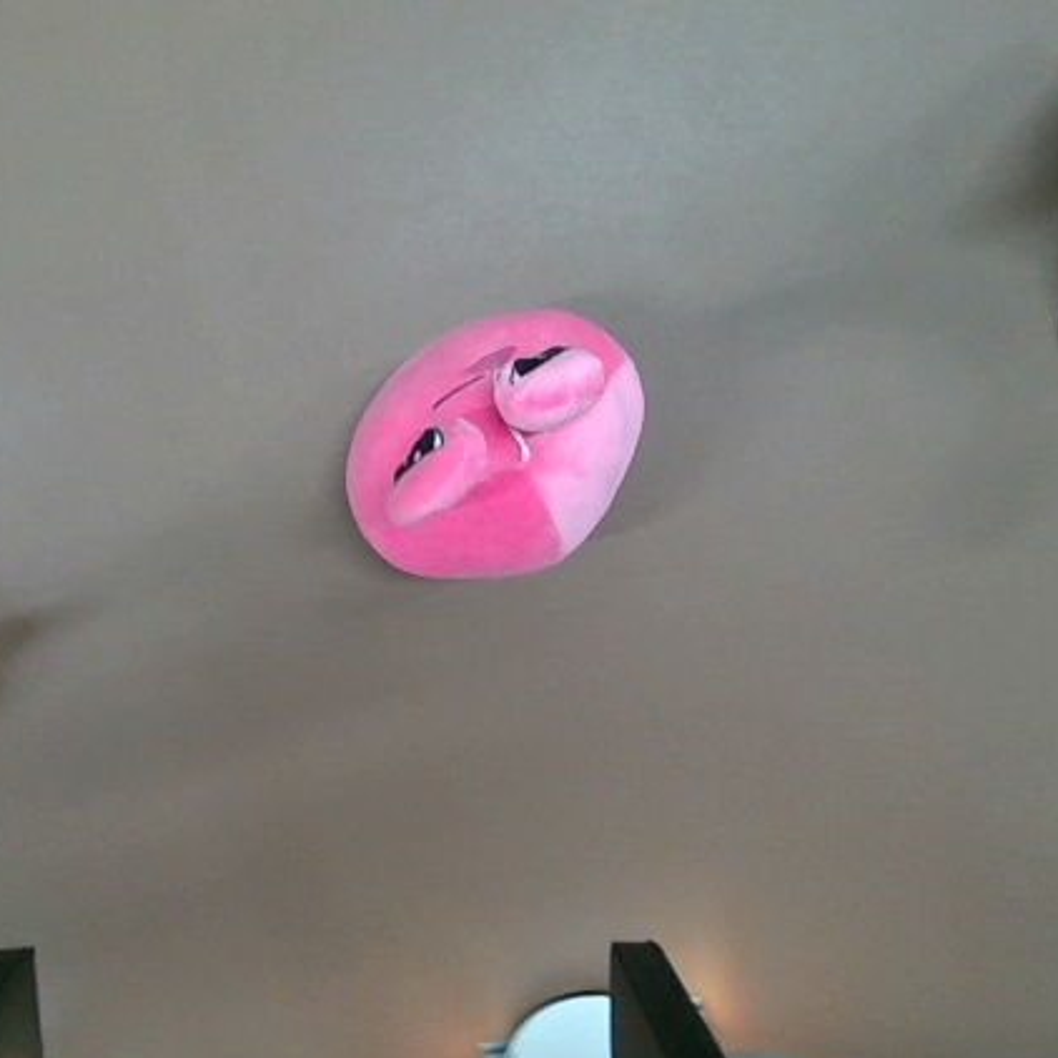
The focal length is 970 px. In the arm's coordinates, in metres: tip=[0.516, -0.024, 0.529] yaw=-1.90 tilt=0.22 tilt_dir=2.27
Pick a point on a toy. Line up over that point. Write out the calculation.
Toy: at (492, 450)
Going straight down, the gripper lands at: (440, 510)
Offset right in the image ≈ 0.027 m
Offset up in the image ≈ 0.032 m
Image right, in the arm's axes = (cos(yaw), sin(yaw)) = (cos(-1.90), sin(-1.90)) = (-0.323, -0.946)
Image up, in the arm's axes = (-sin(yaw), cos(yaw)) = (0.946, -0.323)
Move = offset right × image right + offset up × image up = 0.027 × (-0.323, -0.946) + 0.032 × (0.946, -0.323) = (0.022, -0.036) m
Goal = tip + move = (0.516, -0.024) + (0.022, -0.036) = (0.538, -0.060) m
Distance to move = √(0.022² + (-0.036)²) = 0.042 m
Lined up already (within 0.02 m)? 0.042 ≥ 0.02, so no
